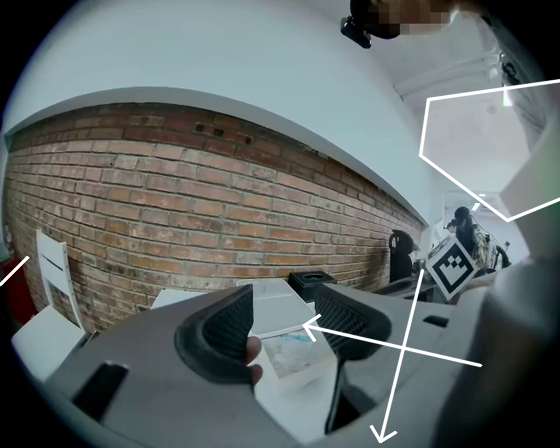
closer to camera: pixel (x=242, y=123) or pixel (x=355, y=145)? pixel (x=242, y=123)
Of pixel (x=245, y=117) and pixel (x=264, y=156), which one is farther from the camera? pixel (x=264, y=156)
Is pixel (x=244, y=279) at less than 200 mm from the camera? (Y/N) N
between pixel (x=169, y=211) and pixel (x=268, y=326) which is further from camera pixel (x=169, y=211)
